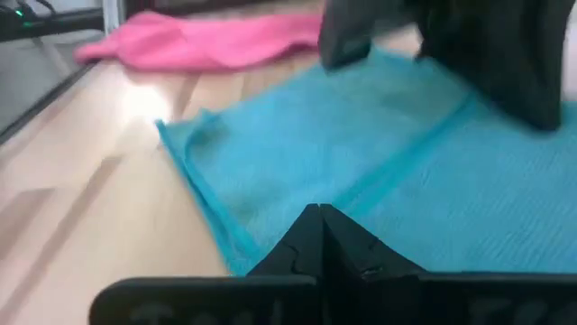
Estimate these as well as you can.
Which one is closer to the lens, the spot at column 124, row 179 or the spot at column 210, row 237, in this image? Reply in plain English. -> Depth-wise, of the spot at column 124, row 179 and the spot at column 210, row 237, the nearer is the spot at column 210, row 237.
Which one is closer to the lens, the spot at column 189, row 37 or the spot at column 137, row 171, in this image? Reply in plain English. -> Depth-wise, of the spot at column 189, row 37 and the spot at column 137, row 171, the nearer is the spot at column 137, row 171.
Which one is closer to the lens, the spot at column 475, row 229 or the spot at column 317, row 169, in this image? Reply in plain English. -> Depth-wise, of the spot at column 475, row 229 and the spot at column 317, row 169, the nearer is the spot at column 475, row 229.
